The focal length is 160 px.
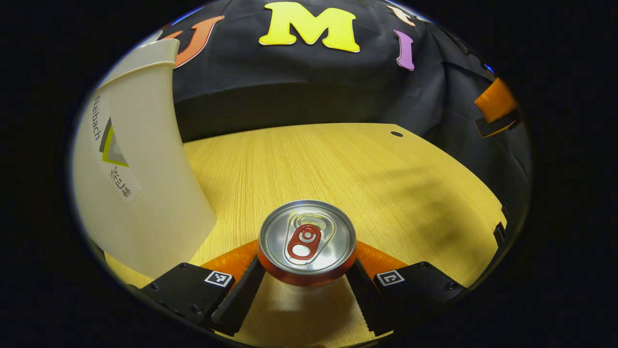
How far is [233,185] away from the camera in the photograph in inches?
9.96

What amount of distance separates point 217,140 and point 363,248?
49.6 cm

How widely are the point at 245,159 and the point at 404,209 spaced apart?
333 mm

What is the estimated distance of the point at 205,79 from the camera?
11.70 inches

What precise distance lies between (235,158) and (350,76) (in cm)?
48.0

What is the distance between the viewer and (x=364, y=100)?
1.625 ft

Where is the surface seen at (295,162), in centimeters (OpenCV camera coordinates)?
(-2.5, -3.4, 31.8)

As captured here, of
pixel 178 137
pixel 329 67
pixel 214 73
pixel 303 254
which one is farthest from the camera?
pixel 329 67

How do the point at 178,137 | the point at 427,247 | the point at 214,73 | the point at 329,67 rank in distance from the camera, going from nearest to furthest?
the point at 178,137
the point at 427,247
the point at 214,73
the point at 329,67

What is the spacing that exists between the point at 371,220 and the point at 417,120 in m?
0.694

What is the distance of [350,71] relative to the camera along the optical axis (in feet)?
1.326

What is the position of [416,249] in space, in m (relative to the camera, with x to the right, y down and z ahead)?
(0.145, 0.109, 0.145)

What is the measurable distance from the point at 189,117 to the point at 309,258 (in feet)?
1.822

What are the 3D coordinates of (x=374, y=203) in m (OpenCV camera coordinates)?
(0.105, 0.048, 0.221)

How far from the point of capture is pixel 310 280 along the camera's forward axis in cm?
7.6

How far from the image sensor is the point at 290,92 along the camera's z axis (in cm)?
41.1

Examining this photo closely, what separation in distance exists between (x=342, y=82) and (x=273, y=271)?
1.882ft

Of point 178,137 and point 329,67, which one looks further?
point 329,67

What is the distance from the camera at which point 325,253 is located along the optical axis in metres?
0.084

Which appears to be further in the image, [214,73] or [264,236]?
[214,73]

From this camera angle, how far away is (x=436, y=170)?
0.981 ft

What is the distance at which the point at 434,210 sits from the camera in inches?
7.85

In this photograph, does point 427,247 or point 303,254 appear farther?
point 427,247
